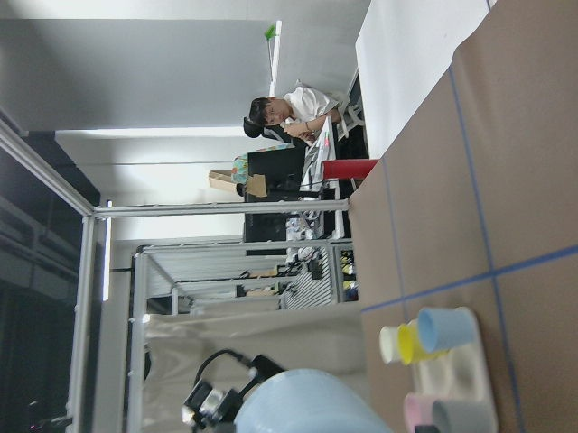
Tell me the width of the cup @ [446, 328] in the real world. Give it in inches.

about 2.7in

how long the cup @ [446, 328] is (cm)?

about 10.0cm

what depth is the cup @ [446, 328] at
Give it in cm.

about 71.7cm

